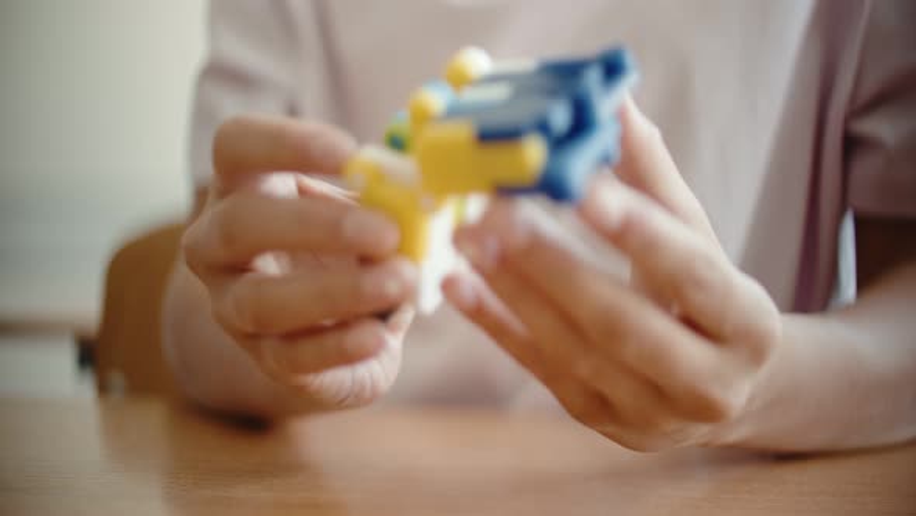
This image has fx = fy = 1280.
Looking through the camera, the plastic puzzle toy is about 345 mm away.
